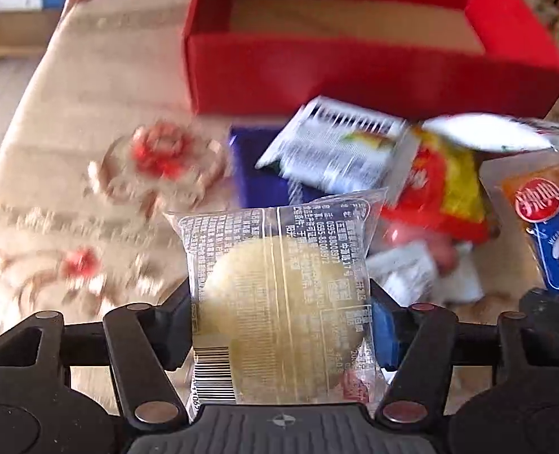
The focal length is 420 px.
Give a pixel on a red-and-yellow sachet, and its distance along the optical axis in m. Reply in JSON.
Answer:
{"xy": [443, 188], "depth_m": 0.240}

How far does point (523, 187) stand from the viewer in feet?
0.466

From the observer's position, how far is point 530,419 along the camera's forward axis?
55 mm

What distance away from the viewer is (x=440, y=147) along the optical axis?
0.253 metres

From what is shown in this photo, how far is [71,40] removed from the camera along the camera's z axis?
330 mm

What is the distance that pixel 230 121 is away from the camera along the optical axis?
286 mm

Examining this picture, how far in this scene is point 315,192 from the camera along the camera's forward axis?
0.247 meters

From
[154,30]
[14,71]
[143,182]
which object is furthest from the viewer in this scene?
[14,71]

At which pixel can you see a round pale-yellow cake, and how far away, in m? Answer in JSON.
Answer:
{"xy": [279, 296], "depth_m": 0.132}

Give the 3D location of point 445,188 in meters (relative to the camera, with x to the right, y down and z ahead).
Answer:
(0.100, -0.022, 0.240)

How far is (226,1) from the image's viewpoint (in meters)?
0.351

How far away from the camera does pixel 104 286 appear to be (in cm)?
22.4

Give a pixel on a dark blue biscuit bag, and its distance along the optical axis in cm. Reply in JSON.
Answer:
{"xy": [257, 177], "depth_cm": 25.0}

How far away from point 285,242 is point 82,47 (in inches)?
11.97

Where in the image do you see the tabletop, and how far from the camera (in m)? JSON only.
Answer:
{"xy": [60, 160], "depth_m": 0.262}

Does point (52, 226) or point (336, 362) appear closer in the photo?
point (336, 362)

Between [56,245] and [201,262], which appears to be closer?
[201,262]

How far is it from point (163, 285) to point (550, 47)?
1.090ft

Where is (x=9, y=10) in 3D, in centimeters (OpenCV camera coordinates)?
(-51.5, -39.5, 59.8)

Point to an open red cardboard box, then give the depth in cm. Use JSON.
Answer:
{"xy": [369, 76], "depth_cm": 26.2}

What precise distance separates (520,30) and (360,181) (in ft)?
0.779

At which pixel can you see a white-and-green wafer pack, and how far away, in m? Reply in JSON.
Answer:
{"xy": [336, 149], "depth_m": 0.239}

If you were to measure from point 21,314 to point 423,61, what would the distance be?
0.296m
